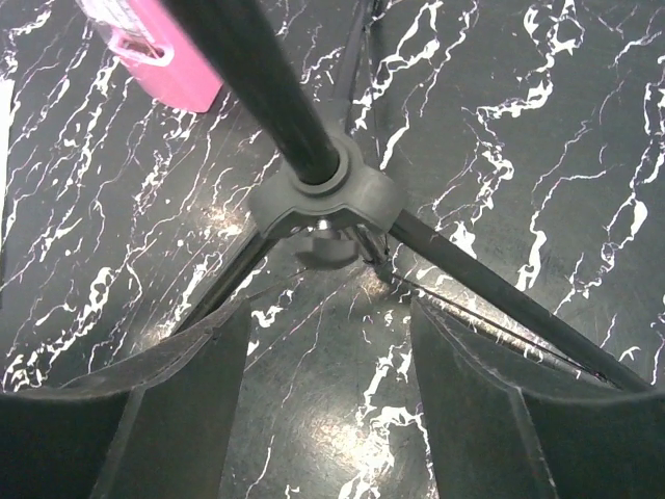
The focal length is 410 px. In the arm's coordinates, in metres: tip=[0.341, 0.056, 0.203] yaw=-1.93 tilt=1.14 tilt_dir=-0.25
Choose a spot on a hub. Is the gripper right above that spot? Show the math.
Hub: at (323, 187)
Where the gripper would land: (389, 338)
Error right in the picture ≈ -0.003 m
Error up in the picture ≈ 0.048 m
Picture right, in the arm's axes = (cos(yaw), sin(yaw)) = (cos(-1.93), sin(-1.93)) = (-0.352, -0.936)
Picture up, in the arm's axes = (-sin(yaw), cos(yaw)) = (0.936, -0.352)
Move = error right * picture right + error up * picture up = -0.003 * (-0.352, -0.936) + 0.048 * (0.936, -0.352) = (0.046, -0.014) m
New position = tip + move = (0.341, 0.056) + (0.046, -0.014) = (0.387, 0.042) m
Length of the move = sqrt(0.046^2 + (-0.014)^2) = 0.048 m
Lined up (within 0.02 m)? 0.048 >= 0.02, so no
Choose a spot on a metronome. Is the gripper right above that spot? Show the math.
Metronome: at (155, 42)
Where the gripper would land: (389, 338)
Error right in the picture ≈ -0.191 m
Error up in the picture ≈ 0.258 m
Picture right, in the arm's axes = (cos(yaw), sin(yaw)) = (cos(-1.93), sin(-1.93)) = (-0.352, -0.936)
Picture up, in the arm's axes = (-sin(yaw), cos(yaw)) = (0.936, -0.352)
Move = error right * picture right + error up * picture up = -0.191 * (-0.352, -0.936) + 0.258 * (0.936, -0.352) = (0.309, 0.088) m
New position = tip + move = (0.341, 0.056) + (0.309, 0.088) = (0.650, 0.144) m
Length of the move = sqrt(0.309^2 + 0.088^2) = 0.321 m
Lined up (within 0.02 m)? 0.321 >= 0.02, so no
